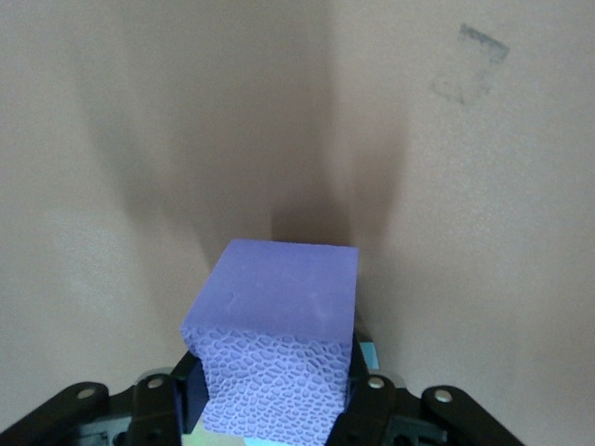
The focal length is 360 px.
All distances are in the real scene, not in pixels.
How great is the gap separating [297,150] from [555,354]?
0.17 meters

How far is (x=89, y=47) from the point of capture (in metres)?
0.16

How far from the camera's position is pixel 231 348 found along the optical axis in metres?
0.12

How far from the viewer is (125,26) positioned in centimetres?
15.3

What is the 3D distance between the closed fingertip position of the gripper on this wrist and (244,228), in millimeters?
67

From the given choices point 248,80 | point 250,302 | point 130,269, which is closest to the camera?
point 250,302

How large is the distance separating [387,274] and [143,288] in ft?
0.47

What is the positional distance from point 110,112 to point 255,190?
7.8 centimetres

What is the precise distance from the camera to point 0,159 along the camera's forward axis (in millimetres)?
194

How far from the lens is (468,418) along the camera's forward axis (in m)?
0.10

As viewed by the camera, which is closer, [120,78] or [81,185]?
[120,78]

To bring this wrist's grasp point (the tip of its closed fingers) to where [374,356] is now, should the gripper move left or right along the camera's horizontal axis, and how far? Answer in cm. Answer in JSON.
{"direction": "right", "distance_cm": 5.2}

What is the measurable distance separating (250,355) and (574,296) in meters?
0.15

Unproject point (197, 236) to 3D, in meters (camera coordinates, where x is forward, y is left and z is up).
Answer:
(0.192, 0.055, -0.005)

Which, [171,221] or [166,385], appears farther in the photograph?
[171,221]

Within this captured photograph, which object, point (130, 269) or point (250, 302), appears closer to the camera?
point (250, 302)

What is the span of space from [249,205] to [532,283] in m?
0.14

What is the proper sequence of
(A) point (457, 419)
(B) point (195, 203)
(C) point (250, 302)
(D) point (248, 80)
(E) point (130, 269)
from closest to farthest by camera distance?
(A) point (457, 419) → (C) point (250, 302) → (D) point (248, 80) → (B) point (195, 203) → (E) point (130, 269)

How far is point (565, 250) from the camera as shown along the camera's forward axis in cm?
15.9

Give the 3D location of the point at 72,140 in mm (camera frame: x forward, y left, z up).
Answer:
(181, 115, 44)

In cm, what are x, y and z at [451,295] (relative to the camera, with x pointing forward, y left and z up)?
(17.9, -7.5, -3.4)

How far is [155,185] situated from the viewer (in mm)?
183

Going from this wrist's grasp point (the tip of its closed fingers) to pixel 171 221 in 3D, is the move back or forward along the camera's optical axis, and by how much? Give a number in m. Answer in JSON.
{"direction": "forward", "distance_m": 0.027}

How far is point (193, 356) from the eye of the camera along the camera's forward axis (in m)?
0.14

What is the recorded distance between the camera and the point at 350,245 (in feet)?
0.58

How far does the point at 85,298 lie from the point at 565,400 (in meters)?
0.29

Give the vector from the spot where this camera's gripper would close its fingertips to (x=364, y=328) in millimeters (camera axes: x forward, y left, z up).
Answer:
(34, -46, 6)
